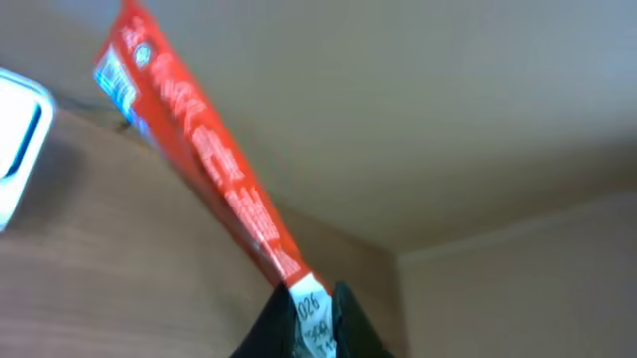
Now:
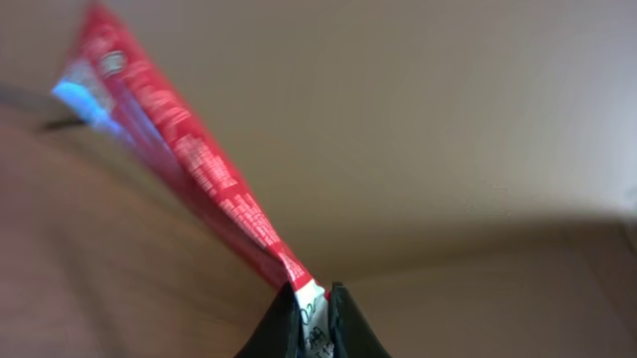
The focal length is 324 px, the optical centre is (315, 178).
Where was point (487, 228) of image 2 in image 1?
[597, 164]
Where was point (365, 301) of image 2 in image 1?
[460, 267]
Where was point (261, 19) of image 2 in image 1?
out of view
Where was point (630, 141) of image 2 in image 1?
out of view
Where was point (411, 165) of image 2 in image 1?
[452, 97]
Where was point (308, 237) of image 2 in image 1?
[372, 198]
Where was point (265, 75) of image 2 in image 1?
[258, 32]
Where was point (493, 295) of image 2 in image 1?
[627, 251]
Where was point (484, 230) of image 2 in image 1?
[594, 168]
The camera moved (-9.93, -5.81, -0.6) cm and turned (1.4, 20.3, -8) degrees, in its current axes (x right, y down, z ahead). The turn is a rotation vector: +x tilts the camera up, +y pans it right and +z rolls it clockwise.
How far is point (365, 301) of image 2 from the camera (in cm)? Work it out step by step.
Match in image 1: (460, 267)
Lens distortion: small
Corrected for the turn = (460, 267) rotated by (-1.4, -20.3, 8) degrees = (325, 278)
Parallax in x = 325 − 365 = -40 px
Pixels from centre = 325 − 315 = 10 px
Depth = (focal length × move right − pixels from centre × move ahead) / parallax = (324 × (-9.93) − 10 × (-0.6)) / (-40) = (-3217.32 − (-6)) / (-40) = -3211.32 / (-40) = 80.3 cm
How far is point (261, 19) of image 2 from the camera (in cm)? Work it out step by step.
Match in image 1: out of view, so can't triangulate
Estimated depth ≈ 24.8 cm
